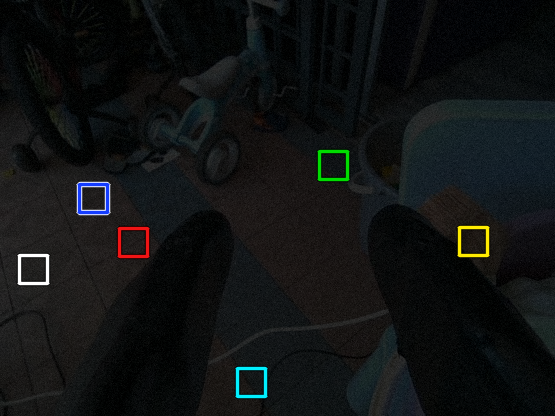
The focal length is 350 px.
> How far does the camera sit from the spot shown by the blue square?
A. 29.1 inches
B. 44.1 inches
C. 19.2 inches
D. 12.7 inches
B
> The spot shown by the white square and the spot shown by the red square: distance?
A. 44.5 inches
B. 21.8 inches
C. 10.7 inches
C
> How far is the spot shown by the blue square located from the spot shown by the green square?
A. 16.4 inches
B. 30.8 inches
B
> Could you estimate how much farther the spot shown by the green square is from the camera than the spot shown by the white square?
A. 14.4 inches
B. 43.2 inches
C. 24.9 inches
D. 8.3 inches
D
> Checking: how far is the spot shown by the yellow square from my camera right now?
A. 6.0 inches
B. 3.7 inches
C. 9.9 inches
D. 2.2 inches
C
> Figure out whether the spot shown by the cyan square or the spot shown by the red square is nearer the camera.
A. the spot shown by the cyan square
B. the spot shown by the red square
A
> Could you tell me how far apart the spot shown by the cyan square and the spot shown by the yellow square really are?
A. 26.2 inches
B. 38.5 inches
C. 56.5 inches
A
